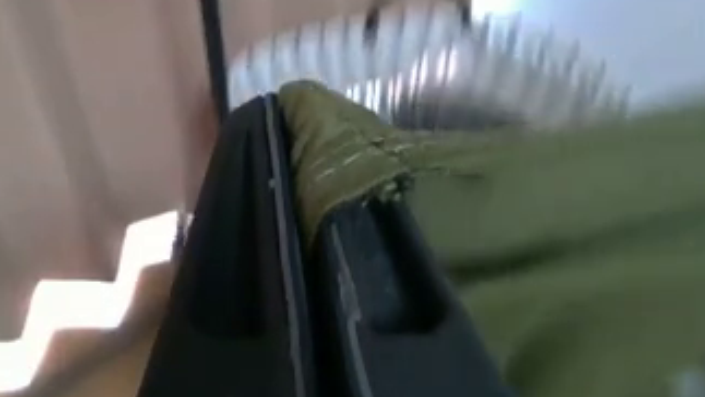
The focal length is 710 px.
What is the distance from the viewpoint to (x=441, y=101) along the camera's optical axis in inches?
43.83

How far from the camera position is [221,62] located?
807 mm

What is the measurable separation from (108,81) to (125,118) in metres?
0.079

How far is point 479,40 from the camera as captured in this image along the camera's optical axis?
1.037 m

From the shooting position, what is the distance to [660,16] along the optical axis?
53.29 inches

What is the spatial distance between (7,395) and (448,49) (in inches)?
33.60

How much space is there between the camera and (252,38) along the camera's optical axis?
1.114m

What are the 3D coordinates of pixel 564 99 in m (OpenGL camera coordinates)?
(0.281, 0.139, -1.036)

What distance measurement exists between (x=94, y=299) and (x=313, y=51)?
569 millimetres

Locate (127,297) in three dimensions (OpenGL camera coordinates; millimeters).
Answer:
(-389, -170, -1199)

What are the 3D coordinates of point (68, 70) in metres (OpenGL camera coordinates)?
(-0.372, 0.167, -0.882)

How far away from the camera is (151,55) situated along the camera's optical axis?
3.199ft

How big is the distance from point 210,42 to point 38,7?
21.9 cm

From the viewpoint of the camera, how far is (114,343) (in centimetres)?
114.7

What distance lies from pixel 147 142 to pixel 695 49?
958 mm

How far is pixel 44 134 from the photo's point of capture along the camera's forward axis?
89.3 cm

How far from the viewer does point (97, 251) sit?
111.8 centimetres
